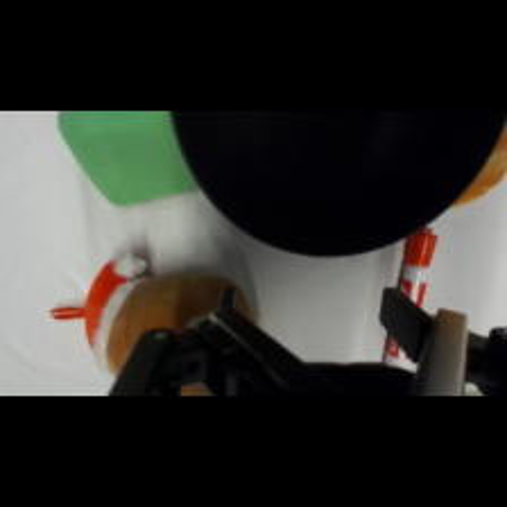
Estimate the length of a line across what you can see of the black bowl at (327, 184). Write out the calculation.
Physical size ≈ 15.6 cm
Opposite edges: (200, 183), (471, 183)
Size in pixels = 471 − 200 = 271 px
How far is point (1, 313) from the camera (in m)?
0.239
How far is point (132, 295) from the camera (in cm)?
18.6
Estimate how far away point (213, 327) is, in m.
0.103
